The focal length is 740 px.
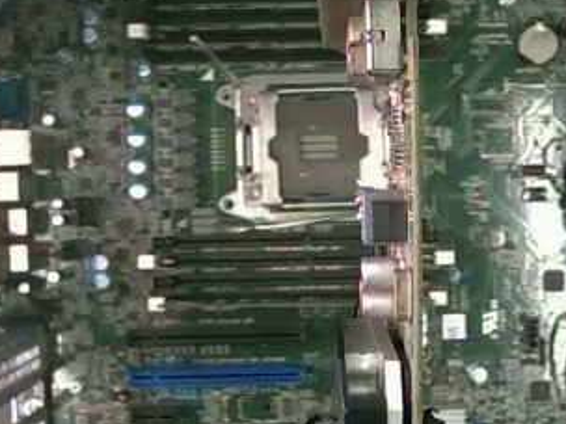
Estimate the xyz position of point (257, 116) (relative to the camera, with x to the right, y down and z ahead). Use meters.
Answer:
(-0.012, -0.049, 0.378)

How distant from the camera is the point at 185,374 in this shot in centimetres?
38.3

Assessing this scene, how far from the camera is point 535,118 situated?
373 millimetres

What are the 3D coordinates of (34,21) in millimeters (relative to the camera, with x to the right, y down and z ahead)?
(-126, -97, 388)

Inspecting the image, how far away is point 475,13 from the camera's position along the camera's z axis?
1.227 ft

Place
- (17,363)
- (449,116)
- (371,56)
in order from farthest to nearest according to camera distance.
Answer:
(449,116) > (17,363) > (371,56)

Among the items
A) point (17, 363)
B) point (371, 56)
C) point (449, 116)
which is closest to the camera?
point (371, 56)

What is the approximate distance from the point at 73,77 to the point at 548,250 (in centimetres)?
26.1

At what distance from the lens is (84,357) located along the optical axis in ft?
1.275

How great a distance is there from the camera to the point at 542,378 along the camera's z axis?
374 millimetres

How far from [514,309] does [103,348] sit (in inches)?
8.49

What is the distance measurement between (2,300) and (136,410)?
0.087 metres

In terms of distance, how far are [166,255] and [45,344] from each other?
0.077 metres

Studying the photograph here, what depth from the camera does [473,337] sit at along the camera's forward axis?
37.6 cm

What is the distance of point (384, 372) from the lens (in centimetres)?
13.2

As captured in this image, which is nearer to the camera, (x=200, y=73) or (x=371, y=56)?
(x=371, y=56)

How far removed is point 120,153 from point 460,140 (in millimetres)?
176

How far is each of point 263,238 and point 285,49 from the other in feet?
0.321

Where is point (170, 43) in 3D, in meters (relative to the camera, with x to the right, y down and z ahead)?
(-0.056, -0.085, 0.381)

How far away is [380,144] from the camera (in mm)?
371

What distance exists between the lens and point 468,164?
37.5cm

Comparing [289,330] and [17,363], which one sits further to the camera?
[289,330]
